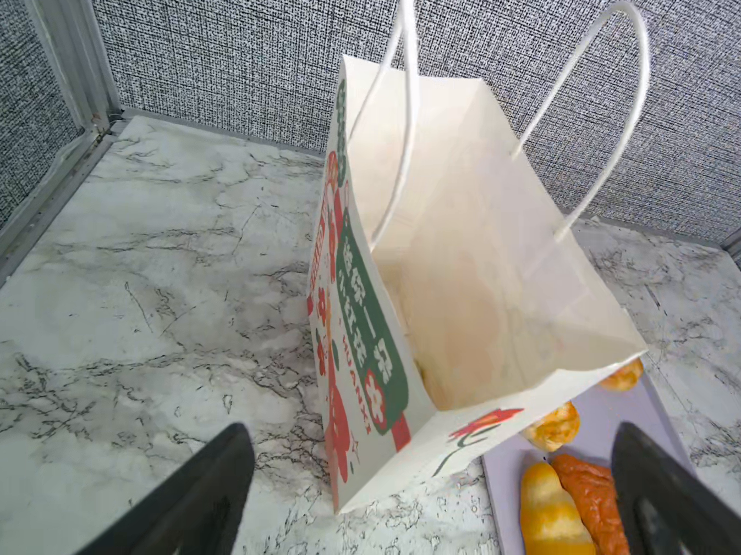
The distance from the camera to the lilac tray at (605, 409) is 0.447 m.
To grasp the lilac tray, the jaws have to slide right.
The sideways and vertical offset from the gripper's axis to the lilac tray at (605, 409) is 0.219 m right and 0.294 m down.
